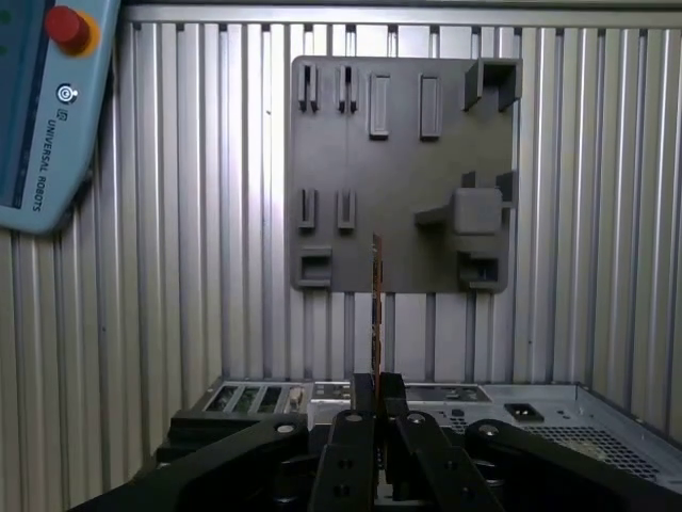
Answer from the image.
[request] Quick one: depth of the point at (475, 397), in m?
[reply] roughly 0.371 m
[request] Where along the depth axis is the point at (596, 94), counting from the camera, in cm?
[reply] roughly 39.8 cm
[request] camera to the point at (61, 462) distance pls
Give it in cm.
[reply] roughly 41.0 cm
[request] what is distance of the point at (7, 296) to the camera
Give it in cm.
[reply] roughly 40.0 cm
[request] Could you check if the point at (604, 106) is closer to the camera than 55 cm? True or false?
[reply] true
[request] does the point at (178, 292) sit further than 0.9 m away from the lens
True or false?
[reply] false
